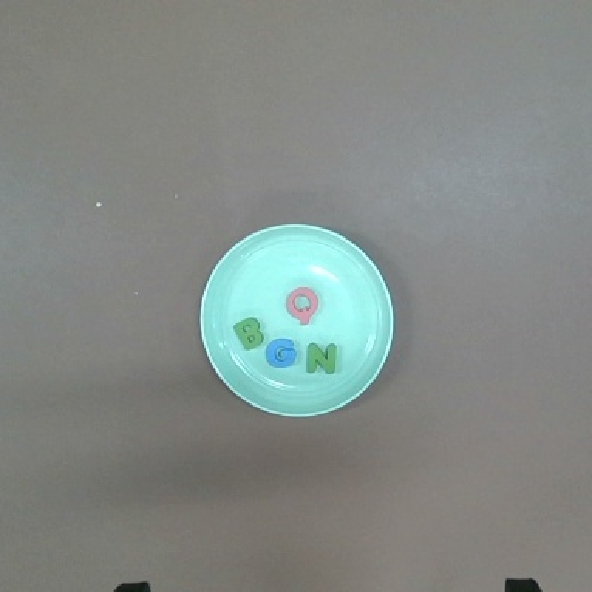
- Considering the gripper fingers open to 0.1 meters, is the green plate at pixel (297, 305) too wide to fit between them?
- Yes.
- If the small green letter at pixel (322, 359) marks the destination, how far should the green plate at pixel (297, 305) travel left/right, up/down and forward/back as the camera sees it? [m]
- Right: 0.025 meters, down: 0.057 meters and forward: 0.009 meters.
